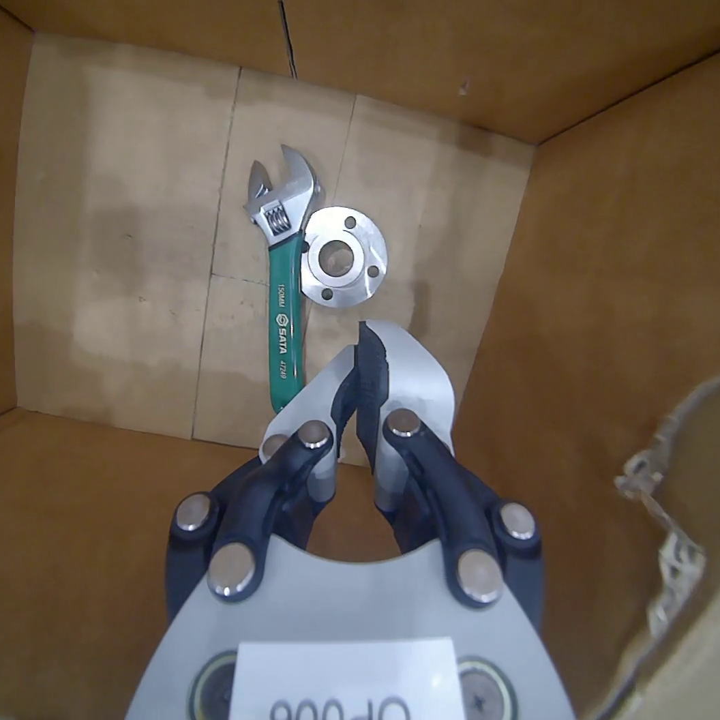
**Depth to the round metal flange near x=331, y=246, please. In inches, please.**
The camera is 7.0 in from the round metal flange near x=331, y=246.

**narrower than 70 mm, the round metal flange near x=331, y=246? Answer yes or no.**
yes

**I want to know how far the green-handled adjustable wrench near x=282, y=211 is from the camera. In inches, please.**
It's roughly 6.7 in from the lens.

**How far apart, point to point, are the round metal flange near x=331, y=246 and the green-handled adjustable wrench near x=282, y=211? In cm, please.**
Somewhere around 3.1 cm.

